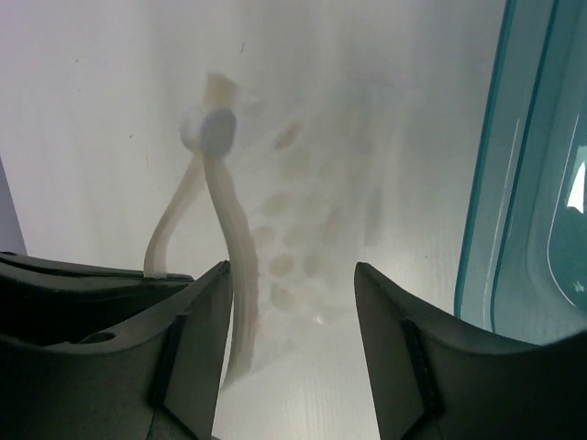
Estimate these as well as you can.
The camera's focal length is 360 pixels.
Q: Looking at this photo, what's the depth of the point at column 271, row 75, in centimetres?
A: Around 25.9 centimetres.
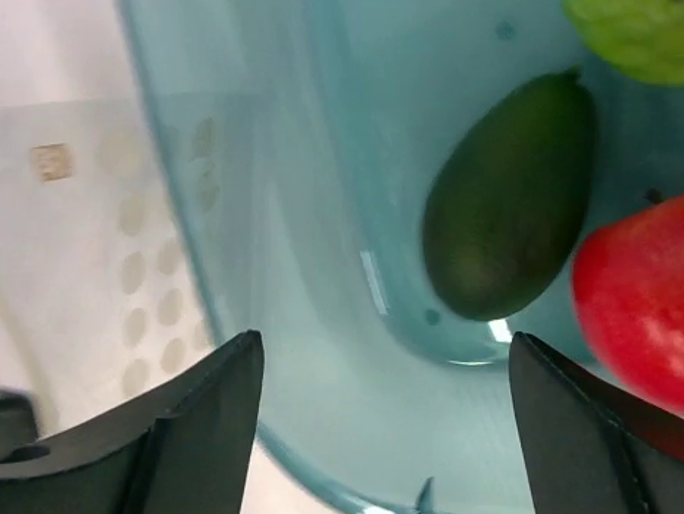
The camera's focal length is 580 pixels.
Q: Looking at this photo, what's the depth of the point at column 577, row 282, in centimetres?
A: Around 19.0 centimetres.
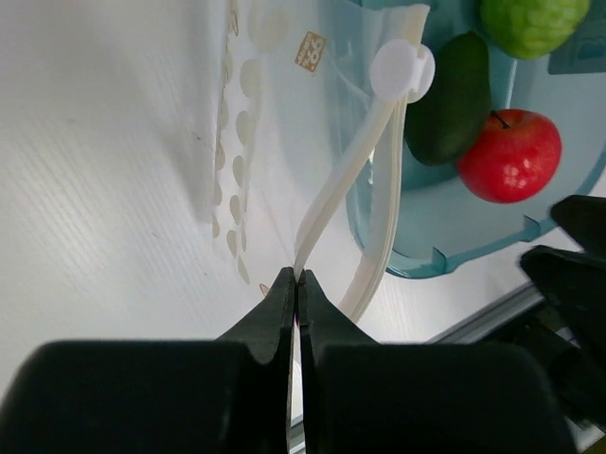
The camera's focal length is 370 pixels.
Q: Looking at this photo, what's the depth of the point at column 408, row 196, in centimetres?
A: Around 34.7 centimetres.
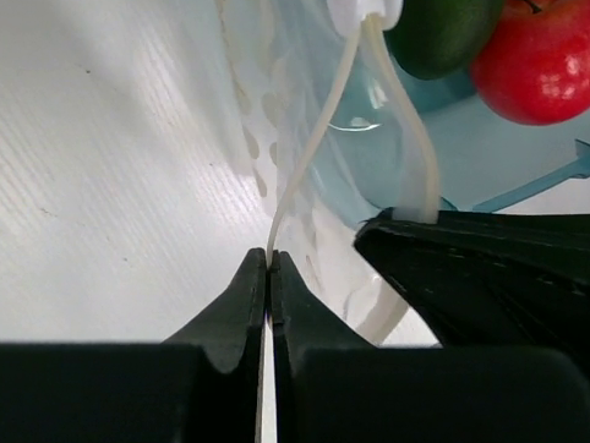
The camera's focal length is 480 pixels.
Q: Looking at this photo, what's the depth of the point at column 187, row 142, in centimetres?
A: Around 26.4 centimetres.
